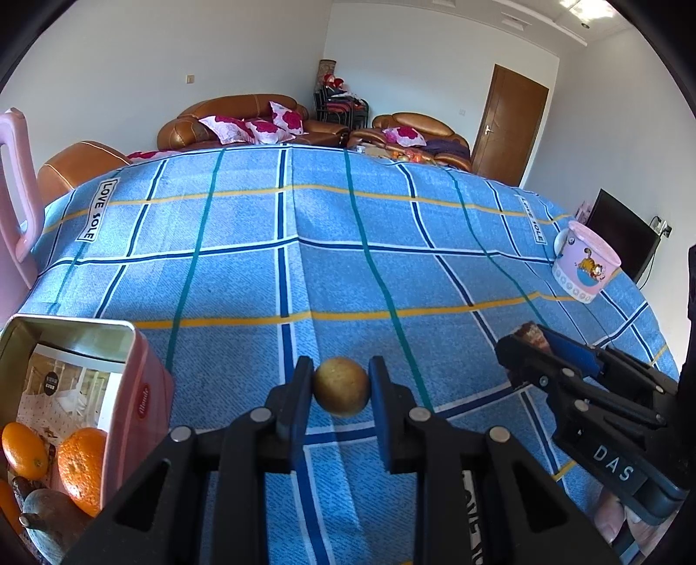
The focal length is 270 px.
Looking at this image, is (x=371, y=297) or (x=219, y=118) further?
(x=219, y=118)

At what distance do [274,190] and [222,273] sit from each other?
115 mm

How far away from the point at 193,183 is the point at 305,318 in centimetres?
21.2

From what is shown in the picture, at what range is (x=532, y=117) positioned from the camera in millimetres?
2451

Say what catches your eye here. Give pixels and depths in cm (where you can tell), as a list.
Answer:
- dark fruit (48, 517)
- pink tin (144, 391): 9.2 cm
- small round yellow-brown fruit (342, 392): 10.3 cm

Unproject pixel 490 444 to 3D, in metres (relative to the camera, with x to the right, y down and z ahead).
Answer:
(0.044, 0.043, 0.060)

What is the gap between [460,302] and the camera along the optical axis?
0.698ft

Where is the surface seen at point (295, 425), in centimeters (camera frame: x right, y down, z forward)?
(-1.4, 4.1, 7.8)

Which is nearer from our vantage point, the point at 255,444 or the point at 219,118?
the point at 255,444

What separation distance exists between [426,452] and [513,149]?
4.470m

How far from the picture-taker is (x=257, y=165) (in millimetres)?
268

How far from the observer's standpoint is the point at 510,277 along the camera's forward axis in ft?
0.815

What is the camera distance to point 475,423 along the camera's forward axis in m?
0.135

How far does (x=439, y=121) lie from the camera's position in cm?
290.5

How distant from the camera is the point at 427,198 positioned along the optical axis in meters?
0.302

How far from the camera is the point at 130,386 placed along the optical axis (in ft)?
0.269

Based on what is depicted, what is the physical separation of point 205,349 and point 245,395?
1.63 inches

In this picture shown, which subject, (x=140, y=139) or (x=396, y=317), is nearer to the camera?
(x=396, y=317)
